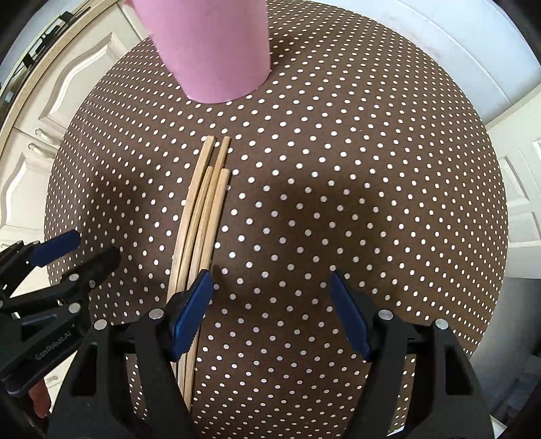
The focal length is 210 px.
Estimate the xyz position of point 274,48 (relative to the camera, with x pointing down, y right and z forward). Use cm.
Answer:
(-13.7, 0.4, 12.5)

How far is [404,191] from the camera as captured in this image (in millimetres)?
105

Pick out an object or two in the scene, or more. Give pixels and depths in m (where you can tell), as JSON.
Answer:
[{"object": "pink cup", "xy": [213, 51]}, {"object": "chopsticks", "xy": [200, 220], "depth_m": 0.108}]

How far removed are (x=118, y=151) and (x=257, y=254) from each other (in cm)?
12.6

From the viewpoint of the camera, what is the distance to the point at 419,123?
0.11 metres

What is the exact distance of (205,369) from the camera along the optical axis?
3.81 inches

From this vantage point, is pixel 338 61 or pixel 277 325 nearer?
pixel 277 325

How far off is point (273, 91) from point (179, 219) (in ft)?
0.32

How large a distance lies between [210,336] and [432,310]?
0.454ft

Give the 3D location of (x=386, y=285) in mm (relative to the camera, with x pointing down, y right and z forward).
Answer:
(36, 65, 99)

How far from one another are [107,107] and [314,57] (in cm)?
18.4

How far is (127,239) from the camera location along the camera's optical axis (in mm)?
109

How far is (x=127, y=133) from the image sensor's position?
121 millimetres

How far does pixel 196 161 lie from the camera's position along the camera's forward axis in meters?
0.11

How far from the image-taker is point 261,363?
0.10 meters

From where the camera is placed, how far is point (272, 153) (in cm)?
11.1
